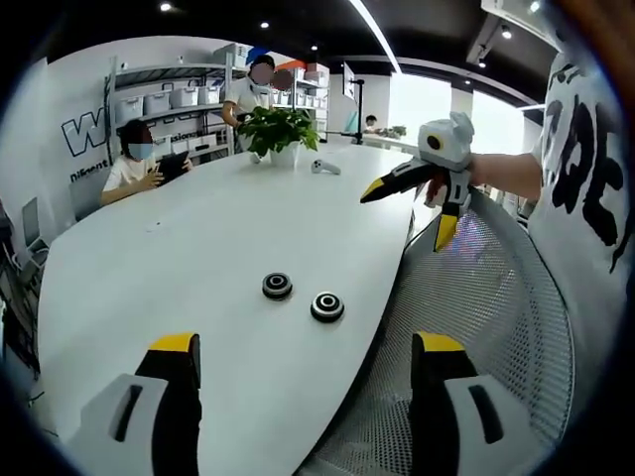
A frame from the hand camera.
depth gap the spot at (x=298, y=262) vs the spot at (x=357, y=341):
13cm.
more distant: the spot at (x=216, y=356) or the spot at (x=321, y=79):
The spot at (x=321, y=79).
depth reading for the spot at (x=462, y=195):
23cm.
the spot at (x=243, y=127) depth (from camera):
82cm.
lens-to-spot at (x=413, y=111) distance:
404cm.
dist the spot at (x=243, y=127) to the spot at (x=357, y=341):
94cm.
